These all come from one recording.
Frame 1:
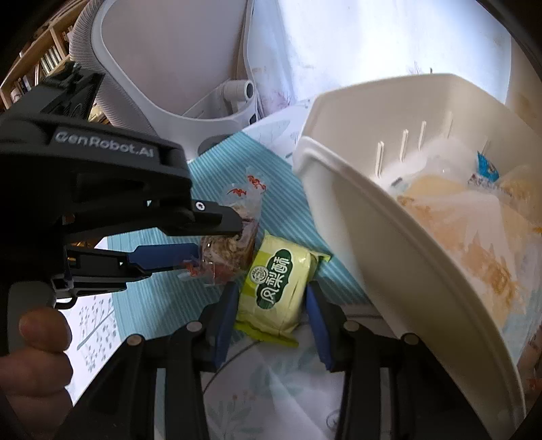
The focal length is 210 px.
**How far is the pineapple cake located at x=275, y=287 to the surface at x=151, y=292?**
12.8 cm.

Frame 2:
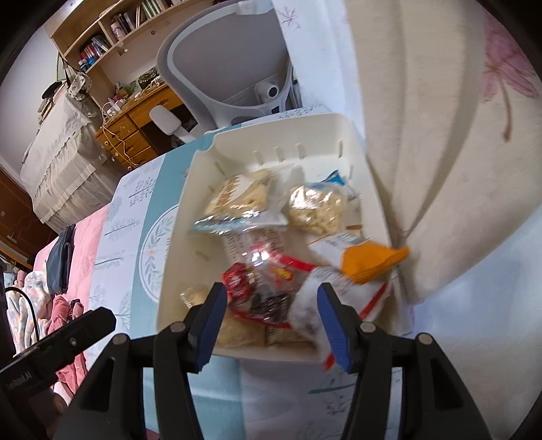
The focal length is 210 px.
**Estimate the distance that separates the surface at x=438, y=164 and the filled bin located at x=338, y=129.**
22.3 cm.

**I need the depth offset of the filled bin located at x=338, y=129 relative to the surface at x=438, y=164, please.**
18.9 cm.

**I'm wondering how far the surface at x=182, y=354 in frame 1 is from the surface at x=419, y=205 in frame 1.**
14.6 cm.

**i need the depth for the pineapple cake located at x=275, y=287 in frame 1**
11.9 cm.

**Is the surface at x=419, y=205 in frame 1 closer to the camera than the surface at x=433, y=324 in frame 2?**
Yes.

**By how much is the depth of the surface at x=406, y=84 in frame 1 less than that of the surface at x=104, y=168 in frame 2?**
100.6 cm.

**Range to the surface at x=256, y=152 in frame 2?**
34.2 cm.

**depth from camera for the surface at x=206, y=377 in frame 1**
11.9 cm.

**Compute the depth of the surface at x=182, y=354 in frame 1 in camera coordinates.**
6.0 cm.

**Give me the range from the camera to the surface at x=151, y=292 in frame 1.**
16.7 cm.

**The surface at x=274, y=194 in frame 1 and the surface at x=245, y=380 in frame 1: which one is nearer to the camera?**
The surface at x=245, y=380 in frame 1.

